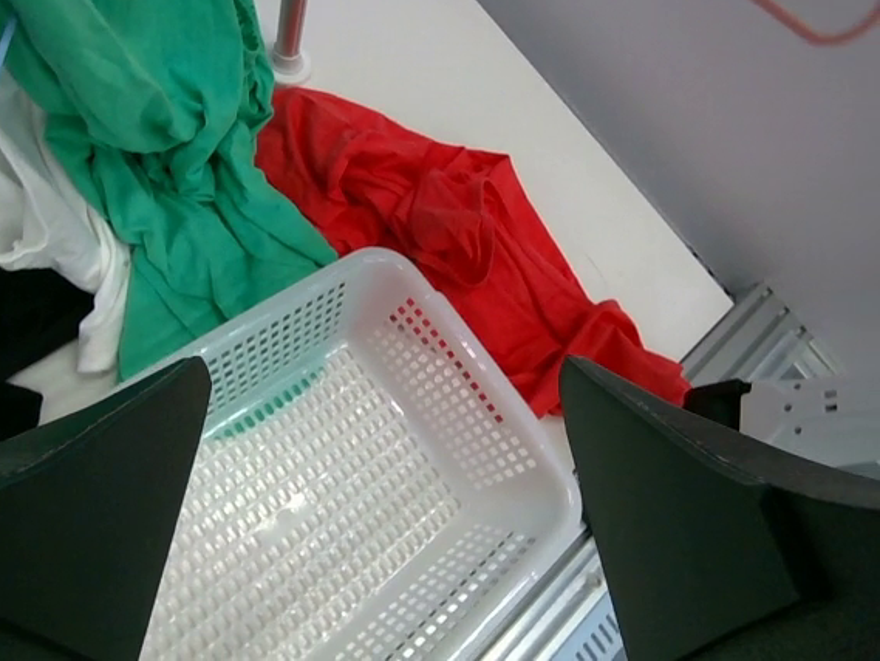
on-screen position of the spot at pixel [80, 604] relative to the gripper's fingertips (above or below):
Below
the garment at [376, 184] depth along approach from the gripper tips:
36.4 centimeters
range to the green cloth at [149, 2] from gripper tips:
39.0 centimeters
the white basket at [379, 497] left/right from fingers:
Left by 0.6 centimeters
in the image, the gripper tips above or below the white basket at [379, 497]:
Above
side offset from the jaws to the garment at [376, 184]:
Left by 1.1 centimeters
